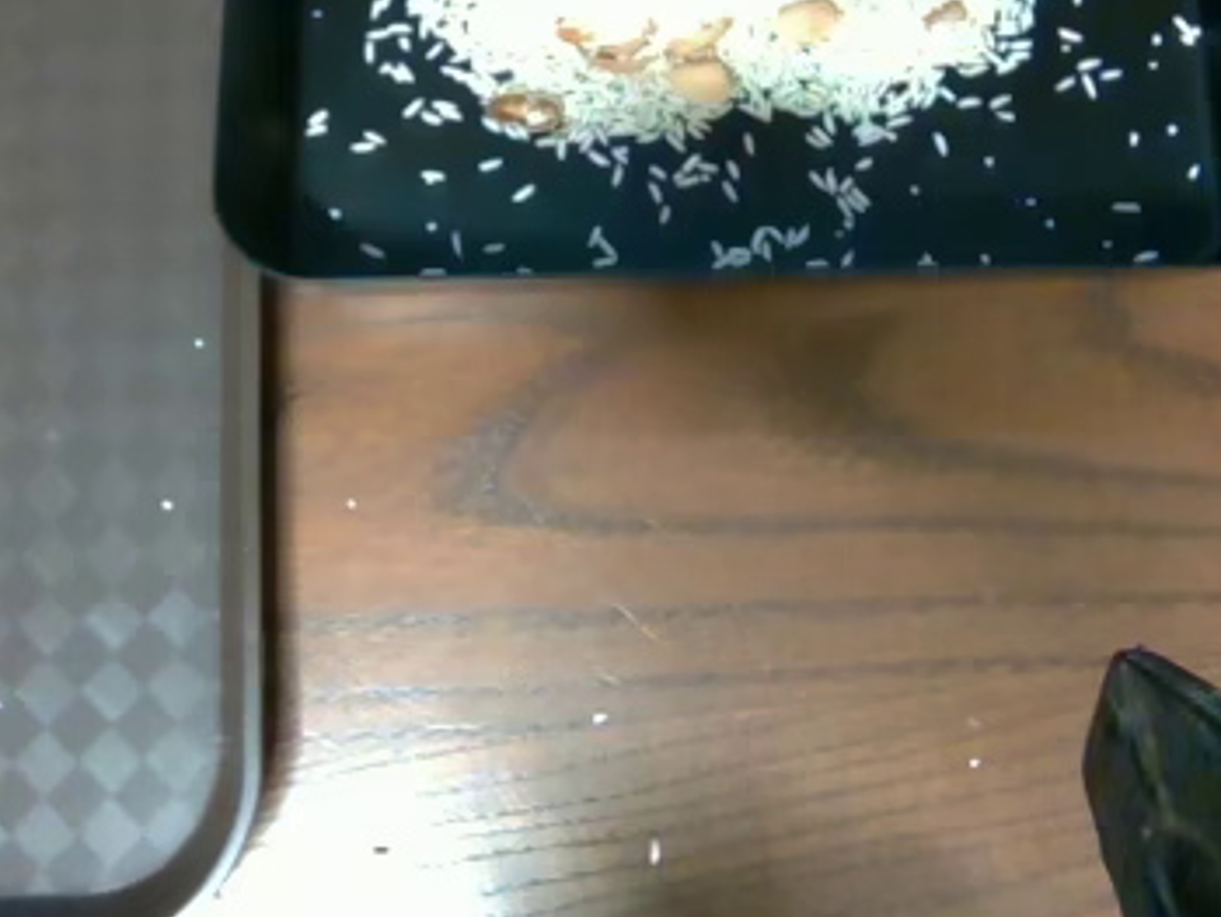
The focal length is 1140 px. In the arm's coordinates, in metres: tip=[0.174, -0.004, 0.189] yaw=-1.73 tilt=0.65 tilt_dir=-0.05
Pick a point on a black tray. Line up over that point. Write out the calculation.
Black tray: at (947, 186)
Spot straight below the gripper: (579, 636)
Error right in the picture ≈ 0.099 m
Error up in the picture ≈ 0.118 m
Picture right, in the arm's axes = (cos(yaw), sin(yaw)) = (cos(-1.73), sin(-1.73)) = (-0.159, -0.987)
Picture up, in the arm's axes = (-sin(yaw), cos(yaw)) = (0.987, -0.159)
Move = error right × picture right + error up × picture up = 0.099 × (-0.159, -0.987) + 0.118 × (0.987, -0.159) = (0.101, -0.116) m
Goal = tip + move = (0.174, -0.004) + (0.101, -0.116) = (0.275, -0.120) m
Distance to move = √(0.101² + (-0.116)²) = 0.154 m
Already lined up (within 0.02 m)? 0.154 ≥ 0.02, so no
